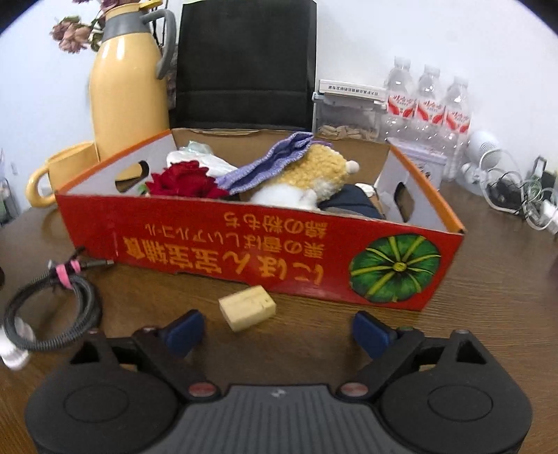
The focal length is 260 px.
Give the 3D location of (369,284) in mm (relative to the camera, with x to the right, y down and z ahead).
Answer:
(58, 21, 160)

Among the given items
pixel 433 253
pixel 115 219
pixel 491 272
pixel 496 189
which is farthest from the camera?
pixel 496 189

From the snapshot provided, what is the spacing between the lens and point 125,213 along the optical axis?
159 mm

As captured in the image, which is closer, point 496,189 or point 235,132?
point 235,132

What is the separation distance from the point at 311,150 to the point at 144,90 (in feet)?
0.96

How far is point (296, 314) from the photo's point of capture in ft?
0.55

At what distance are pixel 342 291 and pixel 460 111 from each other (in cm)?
45.7

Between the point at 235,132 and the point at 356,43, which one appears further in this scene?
the point at 356,43

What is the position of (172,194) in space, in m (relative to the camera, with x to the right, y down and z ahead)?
(-0.071, -0.038, 0.159)

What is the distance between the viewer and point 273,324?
16.1 centimetres

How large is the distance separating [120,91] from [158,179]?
0.27 m

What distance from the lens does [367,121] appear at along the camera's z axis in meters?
0.35

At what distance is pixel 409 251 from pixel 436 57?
1.609 ft

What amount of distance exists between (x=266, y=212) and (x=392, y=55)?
48.1cm

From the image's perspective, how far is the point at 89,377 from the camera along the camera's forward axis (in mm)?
50

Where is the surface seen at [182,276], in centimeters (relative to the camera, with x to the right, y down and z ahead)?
(-7.6, 1.9, 19.2)

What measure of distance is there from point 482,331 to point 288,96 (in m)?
0.41

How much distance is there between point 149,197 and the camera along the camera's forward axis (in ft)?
0.48

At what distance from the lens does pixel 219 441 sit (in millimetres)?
39

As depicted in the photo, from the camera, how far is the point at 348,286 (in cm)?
16.5

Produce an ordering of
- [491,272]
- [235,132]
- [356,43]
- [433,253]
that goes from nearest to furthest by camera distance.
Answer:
[433,253]
[491,272]
[235,132]
[356,43]

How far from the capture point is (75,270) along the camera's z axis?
16.7 cm
